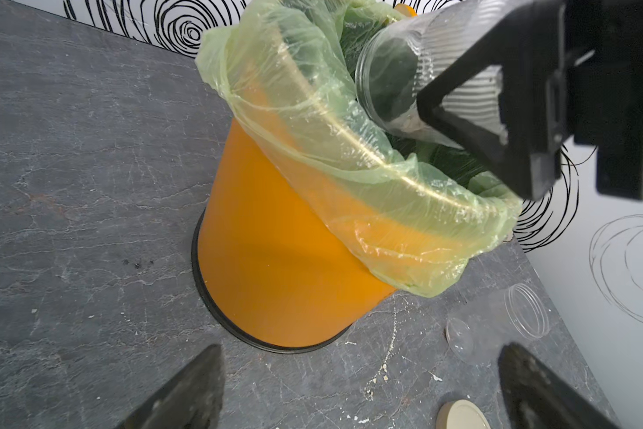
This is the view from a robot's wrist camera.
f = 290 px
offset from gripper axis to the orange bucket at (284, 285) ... 62 mm to the left, 83 mm down
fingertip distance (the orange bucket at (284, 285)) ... 153 mm
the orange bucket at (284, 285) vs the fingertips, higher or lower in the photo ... higher
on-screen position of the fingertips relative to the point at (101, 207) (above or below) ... below
